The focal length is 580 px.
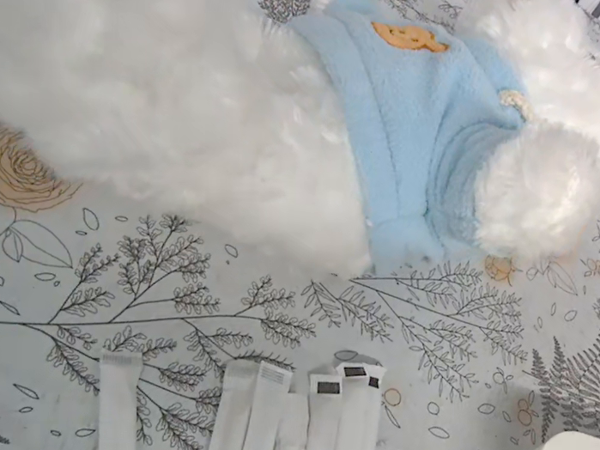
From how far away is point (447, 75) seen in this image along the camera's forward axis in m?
0.235

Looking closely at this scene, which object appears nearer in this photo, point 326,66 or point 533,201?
point 533,201

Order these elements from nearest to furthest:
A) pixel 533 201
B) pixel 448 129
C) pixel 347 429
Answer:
pixel 533 201, pixel 448 129, pixel 347 429

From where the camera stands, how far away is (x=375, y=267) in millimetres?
250

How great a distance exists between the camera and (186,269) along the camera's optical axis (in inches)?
10.60

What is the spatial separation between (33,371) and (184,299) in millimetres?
59

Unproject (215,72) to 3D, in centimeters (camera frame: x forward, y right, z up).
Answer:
(16.9, -2.0, 3.7)

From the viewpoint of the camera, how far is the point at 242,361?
0.836 feet

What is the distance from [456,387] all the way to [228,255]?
0.126 metres

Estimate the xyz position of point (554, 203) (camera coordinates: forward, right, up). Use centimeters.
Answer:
(18.2, 8.5, 0.7)

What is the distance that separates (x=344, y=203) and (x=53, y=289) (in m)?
0.118

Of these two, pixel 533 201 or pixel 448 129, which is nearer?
pixel 533 201

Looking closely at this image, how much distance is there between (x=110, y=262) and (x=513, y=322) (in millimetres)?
205

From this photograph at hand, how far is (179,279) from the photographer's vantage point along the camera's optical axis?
26.6cm

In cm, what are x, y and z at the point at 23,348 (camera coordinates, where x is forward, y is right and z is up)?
(23.8, -9.7, -4.4)

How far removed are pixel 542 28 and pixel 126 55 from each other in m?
0.193

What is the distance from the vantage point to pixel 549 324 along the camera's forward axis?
31.7cm

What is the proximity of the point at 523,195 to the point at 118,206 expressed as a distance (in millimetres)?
172

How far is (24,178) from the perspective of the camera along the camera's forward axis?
0.267 metres

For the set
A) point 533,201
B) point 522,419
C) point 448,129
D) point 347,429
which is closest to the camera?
point 533,201

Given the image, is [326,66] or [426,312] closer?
[326,66]

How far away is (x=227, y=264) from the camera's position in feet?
0.906

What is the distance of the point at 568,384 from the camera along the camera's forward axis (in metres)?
0.302
